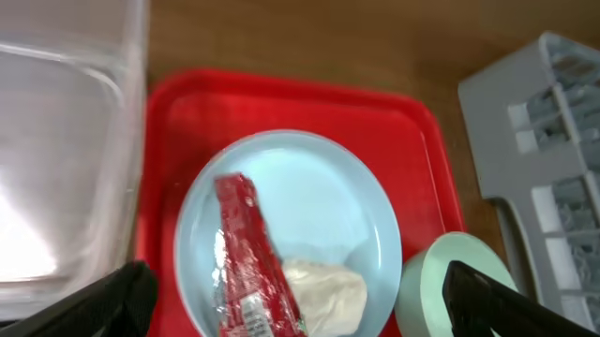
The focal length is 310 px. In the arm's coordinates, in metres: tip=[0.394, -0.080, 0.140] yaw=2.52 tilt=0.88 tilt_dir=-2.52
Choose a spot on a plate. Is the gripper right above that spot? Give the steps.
Plate: at (319, 196)
Where the gripper would land: (232, 280)
Offset right in the image ≈ 0.073 m
Offset up in the image ≈ 0.071 m
Image right, in the arm's axes = (cos(yaw), sin(yaw)) = (cos(2.52), sin(2.52)) = (-0.813, 0.582)
Image up, in the arm's axes = (-sin(yaw), cos(yaw)) = (-0.582, -0.813)
Move = offset right · image right + offset up · image up = 0.073 · (-0.813, 0.582) + 0.071 · (-0.582, -0.813) = (-0.101, -0.015) m
New position = tip + move = (0.394, -0.080) + (-0.101, -0.015) = (0.293, -0.095) m
Length of the move = √((-0.101)² + (-0.015)²) = 0.102 m
Lined up (within 0.02 m)? 0.102 ≥ 0.02, so no
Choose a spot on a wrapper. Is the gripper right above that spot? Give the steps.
Wrapper: at (249, 262)
Where the gripper would land: (232, 280)
Offset right in the image ≈ 0.010 m
Offset up in the image ≈ 0.011 m
Image right, in the arm's axes = (cos(yaw), sin(yaw)) = (cos(2.52), sin(2.52)) = (-0.813, 0.582)
Image up, in the arm's axes = (-sin(yaw), cos(yaw)) = (-0.582, -0.813)
Move = offset right · image right + offset up · image up = 0.010 · (-0.813, 0.582) + 0.011 · (-0.582, -0.813) = (-0.015, -0.003) m
New position = tip + move = (0.394, -0.080) + (-0.015, -0.003) = (0.379, -0.083) m
Length of the move = √((-0.015)² + (-0.003)²) = 0.015 m
Lined up (within 0.02 m)? 0.015 < 0.02, so yes
